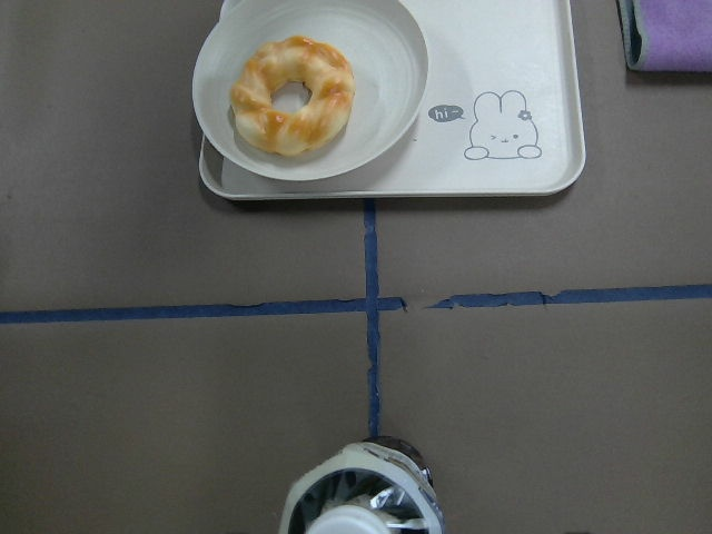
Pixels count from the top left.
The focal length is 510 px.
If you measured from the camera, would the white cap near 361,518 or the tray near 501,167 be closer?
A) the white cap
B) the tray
A)
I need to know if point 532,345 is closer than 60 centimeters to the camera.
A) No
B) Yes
B)
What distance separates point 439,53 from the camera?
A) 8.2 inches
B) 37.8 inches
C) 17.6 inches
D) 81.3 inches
C)
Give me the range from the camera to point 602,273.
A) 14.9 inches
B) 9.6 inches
A)
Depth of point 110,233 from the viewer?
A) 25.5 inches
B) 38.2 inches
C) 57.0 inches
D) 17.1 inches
D)
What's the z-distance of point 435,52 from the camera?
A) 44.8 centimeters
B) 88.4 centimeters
A)
